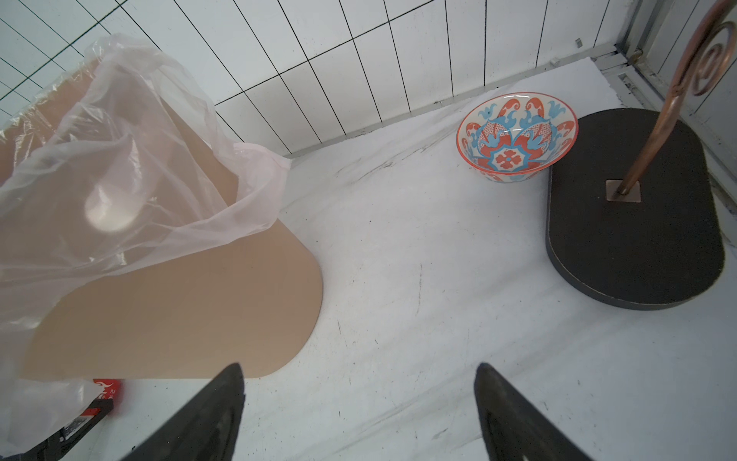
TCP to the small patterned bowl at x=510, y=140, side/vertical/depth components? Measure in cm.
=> Measured from the fingertips in the gripper frame, the small patterned bowl at x=510, y=140 lies 20.4 cm right, 3.3 cm up and 30.8 cm forward.
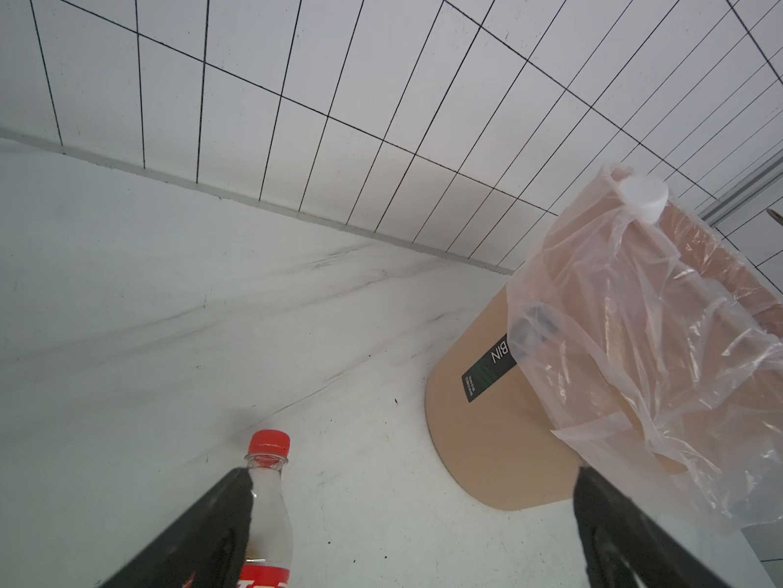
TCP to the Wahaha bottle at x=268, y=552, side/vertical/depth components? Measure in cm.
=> Measured from the fingertips in the gripper frame, the Wahaha bottle at x=268, y=552 lies 8.3 cm left, 14.5 cm down and 5.6 cm forward.
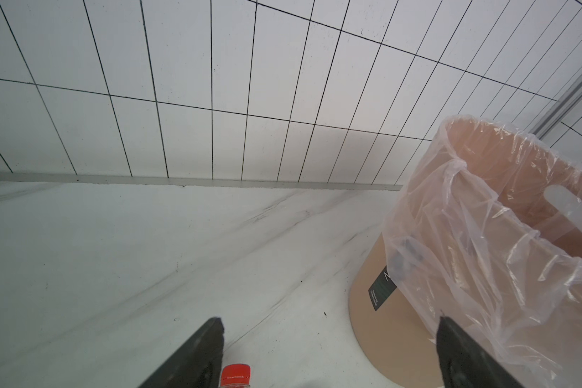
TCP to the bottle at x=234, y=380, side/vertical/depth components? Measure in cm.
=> Measured from the fingertips in the gripper frame, the bottle at x=234, y=380 lies 8.7 cm left, 18.4 cm down and 7.4 cm forward.
